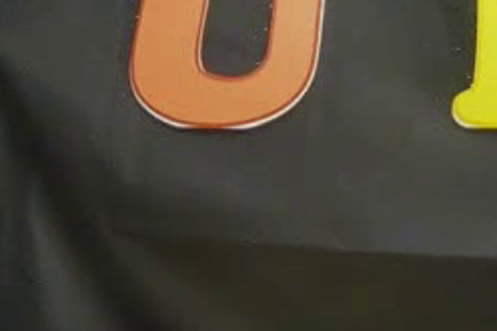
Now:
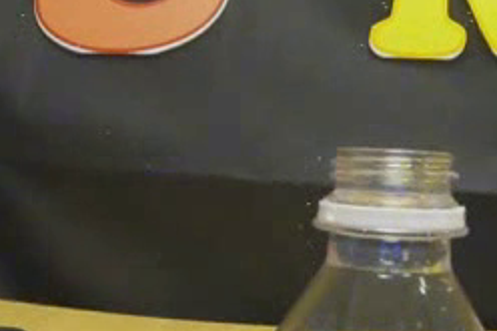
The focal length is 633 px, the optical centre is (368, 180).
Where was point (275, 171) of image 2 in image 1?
[369, 241]
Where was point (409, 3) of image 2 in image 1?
[490, 71]
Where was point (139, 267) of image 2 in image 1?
[246, 323]
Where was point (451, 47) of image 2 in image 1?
out of view
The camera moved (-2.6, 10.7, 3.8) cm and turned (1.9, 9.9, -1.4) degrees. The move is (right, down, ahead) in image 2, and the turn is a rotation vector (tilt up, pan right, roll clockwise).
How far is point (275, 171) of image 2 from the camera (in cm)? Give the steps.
Match in image 1: (369, 241)
Lens distortion: too large to triangulate
Depth by eye ~ 64.5 cm
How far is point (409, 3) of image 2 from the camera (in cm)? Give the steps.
Match in image 1: (490, 71)
Lens distortion: too large to triangulate
Depth by eye ~ 65.2 cm
